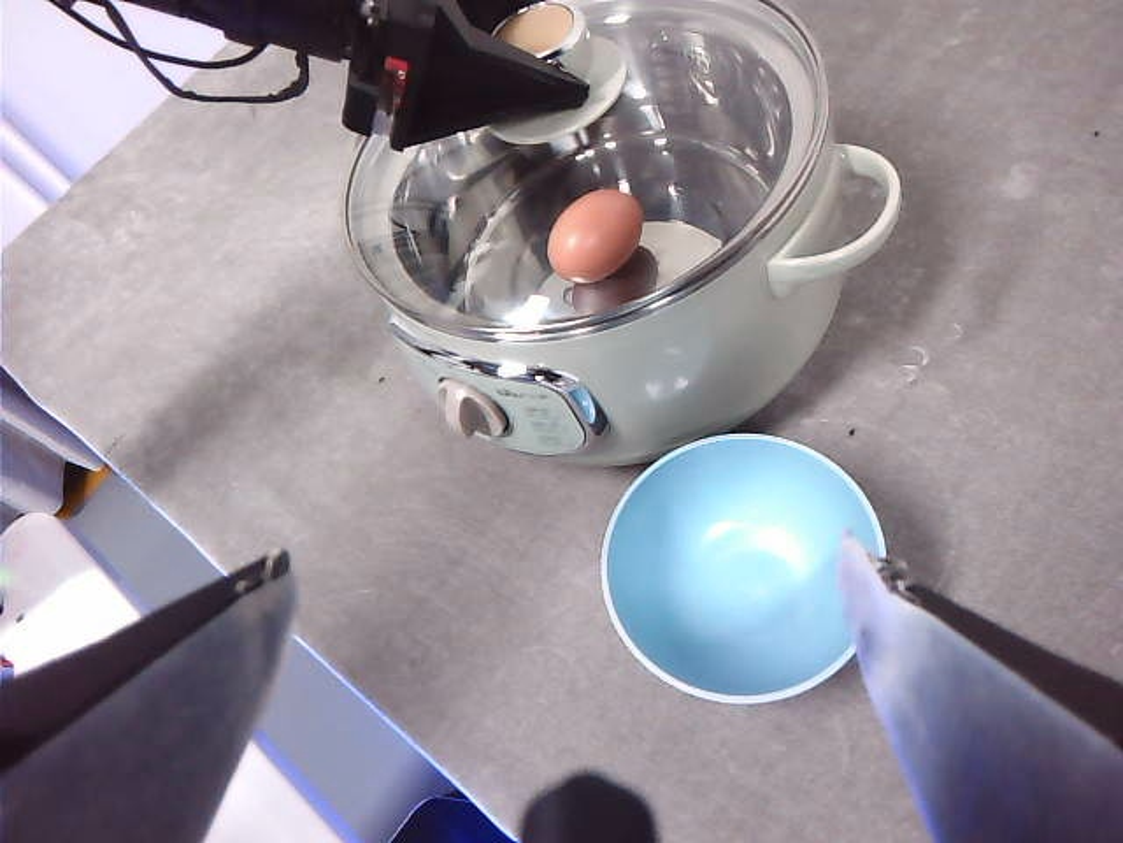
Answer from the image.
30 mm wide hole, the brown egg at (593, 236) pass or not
No

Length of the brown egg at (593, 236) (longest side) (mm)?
59

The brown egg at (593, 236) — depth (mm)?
418

